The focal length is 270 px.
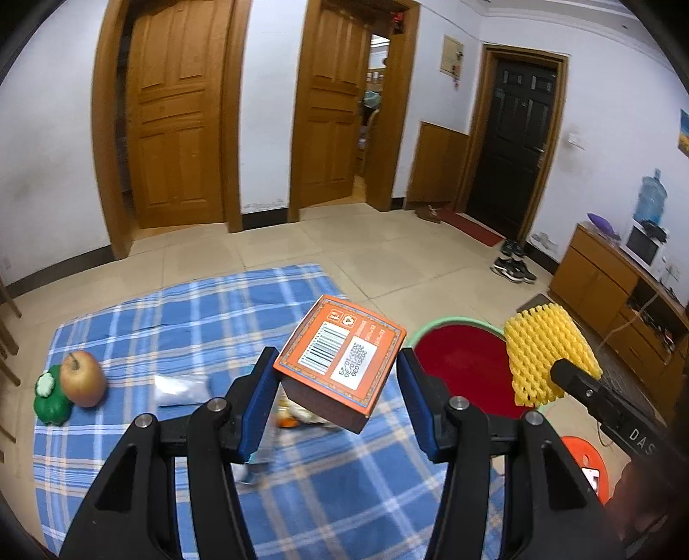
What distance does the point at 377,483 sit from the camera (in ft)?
0.662

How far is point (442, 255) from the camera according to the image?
5.875 feet

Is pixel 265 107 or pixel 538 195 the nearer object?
pixel 265 107

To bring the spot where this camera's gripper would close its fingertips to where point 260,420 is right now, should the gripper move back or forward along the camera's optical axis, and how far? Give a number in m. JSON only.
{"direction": "back", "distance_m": 0.050}

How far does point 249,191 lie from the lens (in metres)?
1.639

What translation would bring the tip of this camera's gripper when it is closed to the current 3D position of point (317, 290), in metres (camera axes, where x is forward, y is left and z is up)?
(0.301, 0.039, 0.026)

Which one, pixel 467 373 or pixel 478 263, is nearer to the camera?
pixel 467 373

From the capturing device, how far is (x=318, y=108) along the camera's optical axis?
5.753 ft

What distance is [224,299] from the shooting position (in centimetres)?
38.3

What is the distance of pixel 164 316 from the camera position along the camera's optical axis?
1.103 ft

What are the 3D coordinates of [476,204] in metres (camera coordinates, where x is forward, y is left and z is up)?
(2.579, -1.496, 0.895)

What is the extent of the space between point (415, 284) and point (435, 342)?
3.535 feet

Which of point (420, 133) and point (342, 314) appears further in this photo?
point (420, 133)

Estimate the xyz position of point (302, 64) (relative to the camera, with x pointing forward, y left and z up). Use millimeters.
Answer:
(1254, 250, 1415)

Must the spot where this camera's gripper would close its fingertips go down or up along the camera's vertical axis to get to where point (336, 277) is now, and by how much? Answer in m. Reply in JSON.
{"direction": "up", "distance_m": 0.077}

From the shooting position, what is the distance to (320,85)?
1620mm

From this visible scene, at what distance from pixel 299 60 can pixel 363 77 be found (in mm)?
922

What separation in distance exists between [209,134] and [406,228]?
5.522 ft

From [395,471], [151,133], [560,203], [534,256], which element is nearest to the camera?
[395,471]

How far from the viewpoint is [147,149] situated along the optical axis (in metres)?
1.346

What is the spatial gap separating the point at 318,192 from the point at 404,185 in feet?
2.621

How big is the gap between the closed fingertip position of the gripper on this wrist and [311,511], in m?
0.176

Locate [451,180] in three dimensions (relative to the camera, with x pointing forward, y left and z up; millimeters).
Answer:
(2473, -1167, 1105)

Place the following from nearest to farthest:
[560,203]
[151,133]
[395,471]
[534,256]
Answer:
[395,471] → [151,133] → [560,203] → [534,256]

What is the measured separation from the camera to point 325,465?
0.214 meters

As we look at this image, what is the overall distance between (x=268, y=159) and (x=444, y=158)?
1.695 m

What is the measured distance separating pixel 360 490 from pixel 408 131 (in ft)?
7.803
